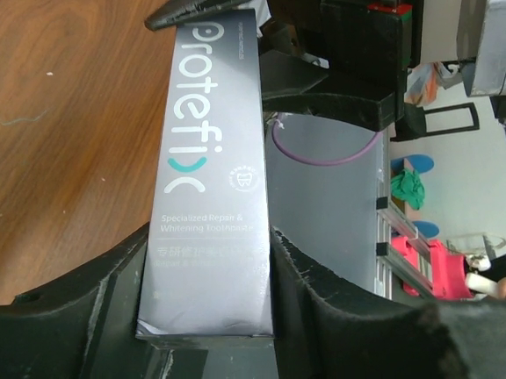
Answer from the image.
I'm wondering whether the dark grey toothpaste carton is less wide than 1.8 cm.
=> no
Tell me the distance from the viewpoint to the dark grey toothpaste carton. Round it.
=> approximately 13 cm
